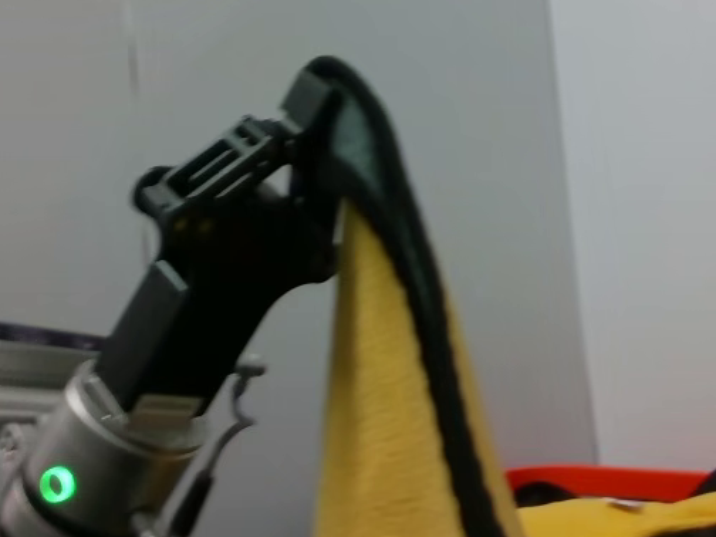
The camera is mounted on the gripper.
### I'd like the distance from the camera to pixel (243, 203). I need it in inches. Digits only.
10

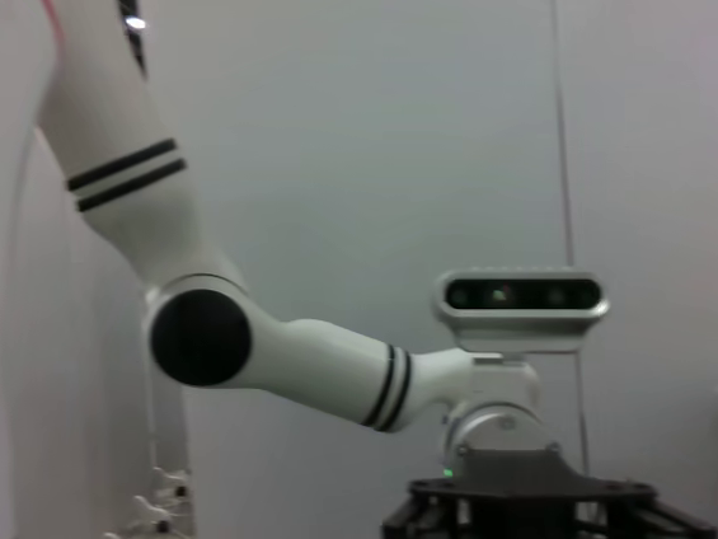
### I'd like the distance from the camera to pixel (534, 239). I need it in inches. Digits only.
28

